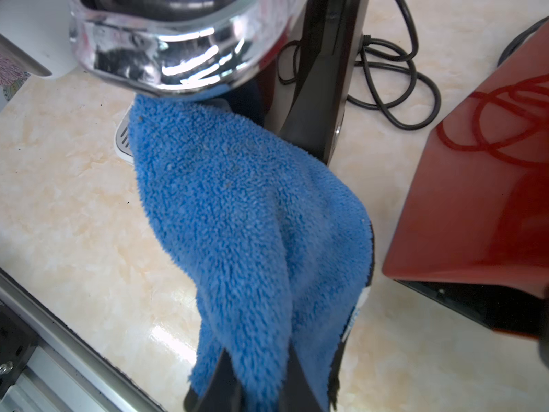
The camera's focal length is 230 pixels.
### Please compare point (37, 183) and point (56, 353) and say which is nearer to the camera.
Point (56, 353), I think.

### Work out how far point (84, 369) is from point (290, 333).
Around 13.0 inches.

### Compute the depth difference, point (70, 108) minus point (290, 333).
It's 12.4 inches farther away.

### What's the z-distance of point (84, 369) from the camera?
Somewhere near 10.1 inches.

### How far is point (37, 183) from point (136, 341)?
~11.7 inches

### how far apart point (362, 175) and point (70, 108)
My estimate is 19.7 inches.

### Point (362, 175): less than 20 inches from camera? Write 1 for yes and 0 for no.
1

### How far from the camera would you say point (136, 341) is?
I'd estimate 10.3 inches.

